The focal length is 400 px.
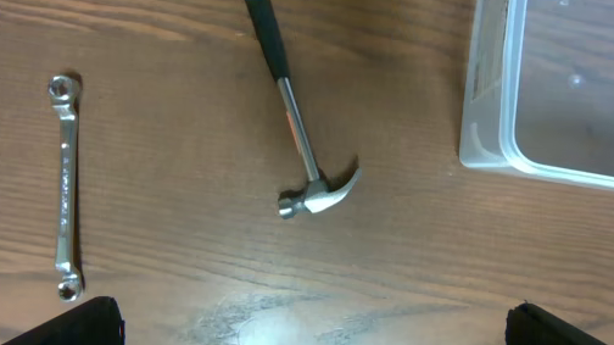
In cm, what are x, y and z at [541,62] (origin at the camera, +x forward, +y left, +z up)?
(30.6, -18.4, 8.6)

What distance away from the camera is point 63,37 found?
0.310 meters

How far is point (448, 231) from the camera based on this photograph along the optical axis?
29.7 cm

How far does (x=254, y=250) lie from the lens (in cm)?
29.6

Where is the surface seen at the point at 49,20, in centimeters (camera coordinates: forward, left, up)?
(31.1, 20.0, 11.8)

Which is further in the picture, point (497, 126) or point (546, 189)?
point (546, 189)

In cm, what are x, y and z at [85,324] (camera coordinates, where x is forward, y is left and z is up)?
(8.2, 4.6, -3.2)

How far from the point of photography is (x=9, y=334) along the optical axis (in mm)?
291

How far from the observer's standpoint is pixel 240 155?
0.991 feet

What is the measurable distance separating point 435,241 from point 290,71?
0.171 metres

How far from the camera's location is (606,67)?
30.6 centimetres

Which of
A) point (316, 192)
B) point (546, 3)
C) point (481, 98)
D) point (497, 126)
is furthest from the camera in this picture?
point (546, 3)

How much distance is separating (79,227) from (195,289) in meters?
0.099

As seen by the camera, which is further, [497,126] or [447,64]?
[447,64]

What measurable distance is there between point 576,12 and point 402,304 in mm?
267

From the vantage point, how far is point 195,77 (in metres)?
0.307

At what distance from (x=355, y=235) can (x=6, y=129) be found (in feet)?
0.908

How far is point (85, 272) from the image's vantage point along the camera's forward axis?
0.968 ft

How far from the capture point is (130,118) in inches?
11.99

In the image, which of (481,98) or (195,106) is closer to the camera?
(481,98)

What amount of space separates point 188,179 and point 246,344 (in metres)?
0.130

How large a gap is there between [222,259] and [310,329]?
0.084 m

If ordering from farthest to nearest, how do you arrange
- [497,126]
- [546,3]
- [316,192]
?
[546,3] → [316,192] → [497,126]
